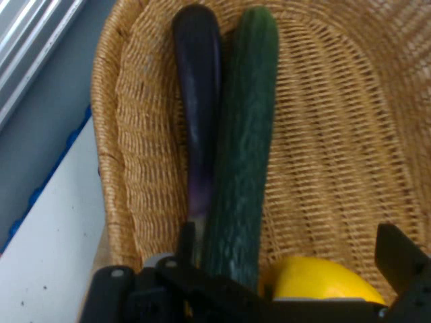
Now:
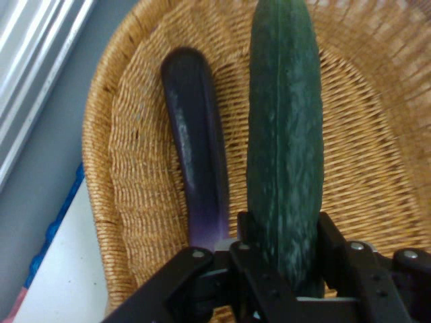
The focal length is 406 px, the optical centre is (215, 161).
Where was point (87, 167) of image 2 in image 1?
[95, 101]
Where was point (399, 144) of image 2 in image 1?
[395, 116]
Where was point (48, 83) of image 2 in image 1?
[50, 43]
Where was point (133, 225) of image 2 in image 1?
[133, 169]
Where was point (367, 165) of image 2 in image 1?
[364, 134]
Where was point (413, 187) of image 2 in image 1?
[407, 157]
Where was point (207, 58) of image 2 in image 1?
[217, 20]
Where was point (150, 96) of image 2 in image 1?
[158, 51]
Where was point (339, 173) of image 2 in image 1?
[337, 139]
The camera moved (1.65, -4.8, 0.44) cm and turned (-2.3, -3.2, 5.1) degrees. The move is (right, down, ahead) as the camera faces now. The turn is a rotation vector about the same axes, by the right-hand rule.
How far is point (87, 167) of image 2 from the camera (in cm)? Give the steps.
In image 1: (95, 101)
Lens distortion: small
Corrected for the turn = (95, 101) rotated by (2.3, 3.2, -5.1) degrees = (113, 95)
Shift in y = 95 - 167 = -72 px
Pixels from centre = 95 - 161 = -66 px
Depth = (focal length * move down - pixels from centre * move ahead) / shift = (406 * (-4.8) - (-66) * 0.44) / (-72) = (-1948.8 - (-29.04)) / (-72) = -1919.76 / (-72) = 26.7 cm
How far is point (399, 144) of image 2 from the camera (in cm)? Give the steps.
In image 1: (395, 116)
Lens distortion: small
Corrected for the turn = (395, 116) rotated by (2.3, 3.2, -5.1) degrees = (418, 81)
Shift in y = 81 - 144 = -63 px
Pixels from centre = 81 - 161 = -80 px
Depth = (focal length * move down - pixels from centre * move ahead) / shift = (406 * (-4.8) - (-80) * 0.44) / (-63) = (-1948.8 - (-35.2)) / (-63) = -1913.6 / (-63) = 30.4 cm
